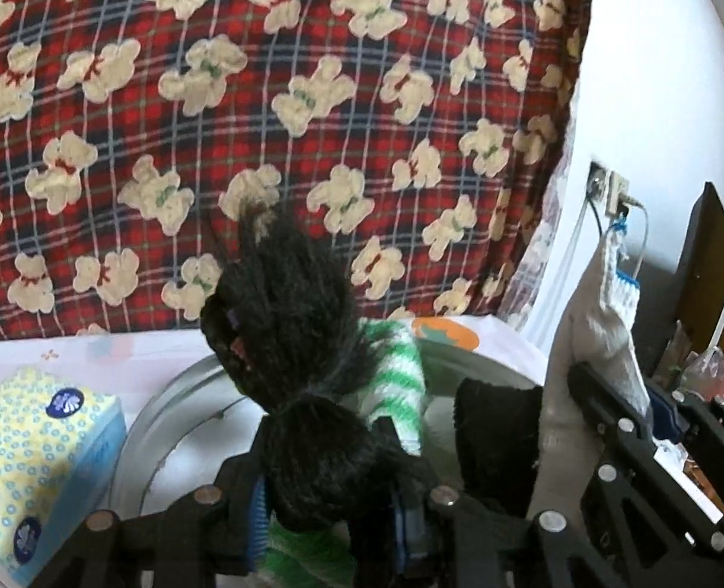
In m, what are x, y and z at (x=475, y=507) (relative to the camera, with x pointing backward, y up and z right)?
(-0.071, -0.049, 0.028)

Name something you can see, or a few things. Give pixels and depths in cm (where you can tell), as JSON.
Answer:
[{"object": "white wall", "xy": [651, 79]}, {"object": "plaid quilt", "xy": [219, 109], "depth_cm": 27.2}]

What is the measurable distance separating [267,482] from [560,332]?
155mm

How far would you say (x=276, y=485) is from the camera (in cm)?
7.8

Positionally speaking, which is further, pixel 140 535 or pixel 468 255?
pixel 468 255

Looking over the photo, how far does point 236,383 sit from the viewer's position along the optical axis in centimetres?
10.9

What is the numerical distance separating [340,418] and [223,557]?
0.155ft

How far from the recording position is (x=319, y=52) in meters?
0.283

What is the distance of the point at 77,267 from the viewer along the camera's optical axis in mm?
272

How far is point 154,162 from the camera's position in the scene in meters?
0.266

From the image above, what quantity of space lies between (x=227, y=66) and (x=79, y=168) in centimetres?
15.4

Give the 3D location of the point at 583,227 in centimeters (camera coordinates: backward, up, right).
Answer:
(-58.2, 13.5, 41.6)

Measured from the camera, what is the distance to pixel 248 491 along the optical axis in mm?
72

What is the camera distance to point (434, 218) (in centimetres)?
43.2

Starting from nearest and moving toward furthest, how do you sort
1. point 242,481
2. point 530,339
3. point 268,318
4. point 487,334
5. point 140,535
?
point 140,535 < point 242,481 < point 268,318 < point 487,334 < point 530,339

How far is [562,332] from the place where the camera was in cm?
16.3

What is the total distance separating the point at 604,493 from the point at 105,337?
1.348 ft

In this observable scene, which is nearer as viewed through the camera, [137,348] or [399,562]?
[399,562]
